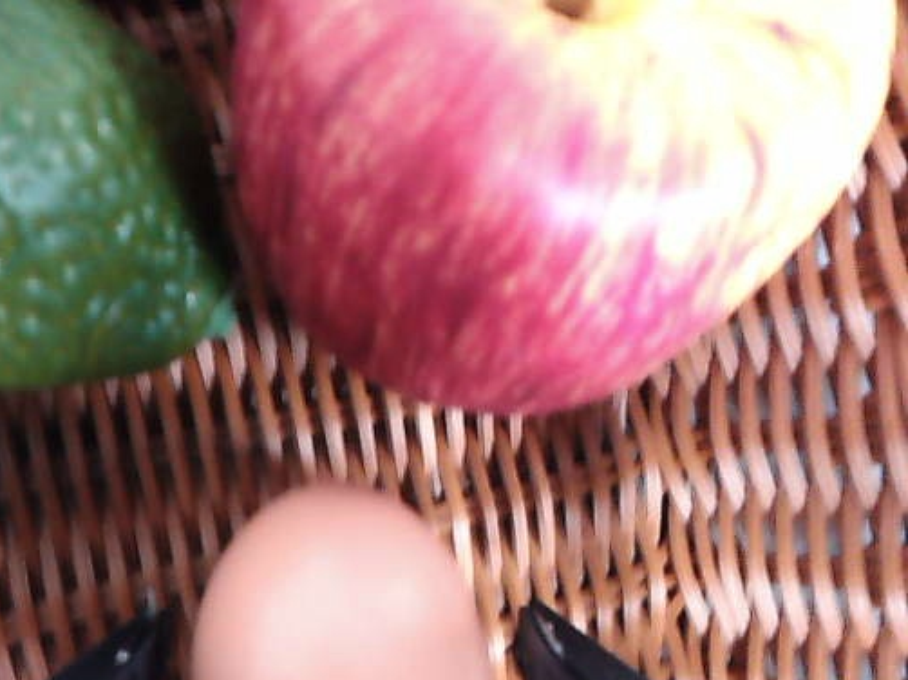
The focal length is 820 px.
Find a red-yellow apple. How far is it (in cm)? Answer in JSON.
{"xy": [507, 198], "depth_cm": 7.2}
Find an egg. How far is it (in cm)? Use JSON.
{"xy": [342, 679], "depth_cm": 10.3}
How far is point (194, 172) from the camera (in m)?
0.10
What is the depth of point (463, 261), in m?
0.08
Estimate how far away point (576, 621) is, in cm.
14.8
